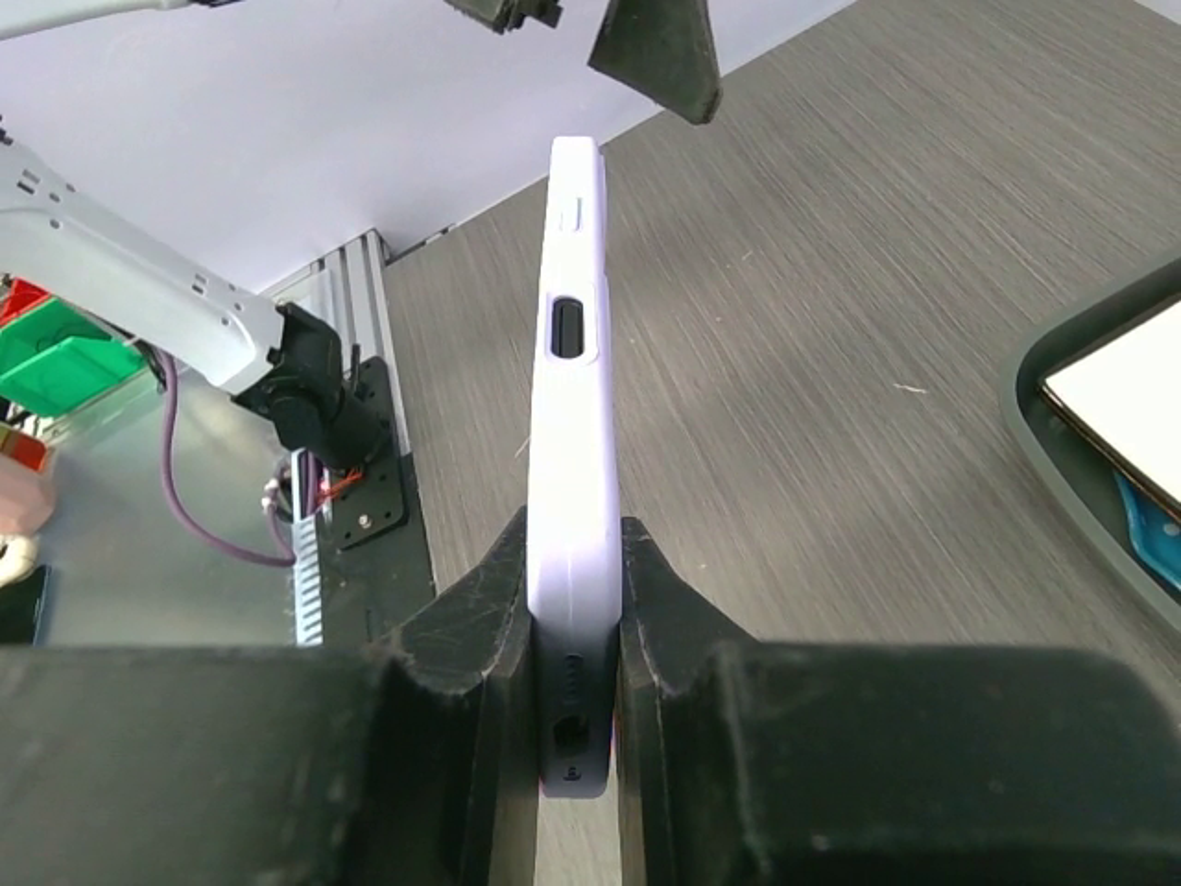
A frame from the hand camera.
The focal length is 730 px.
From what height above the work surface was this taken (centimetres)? 44
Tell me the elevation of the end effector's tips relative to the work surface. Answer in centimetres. 32
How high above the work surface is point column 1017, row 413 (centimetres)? 6
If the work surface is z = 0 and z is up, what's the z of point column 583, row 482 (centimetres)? 37
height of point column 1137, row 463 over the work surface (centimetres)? 6
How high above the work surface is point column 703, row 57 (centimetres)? 29
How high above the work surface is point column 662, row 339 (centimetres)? 0
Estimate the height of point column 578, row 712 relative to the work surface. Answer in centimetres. 35
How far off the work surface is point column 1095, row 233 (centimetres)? 0
